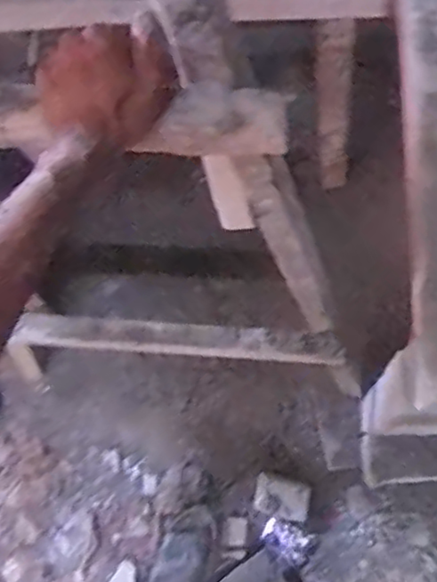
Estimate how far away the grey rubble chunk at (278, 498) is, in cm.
146.7
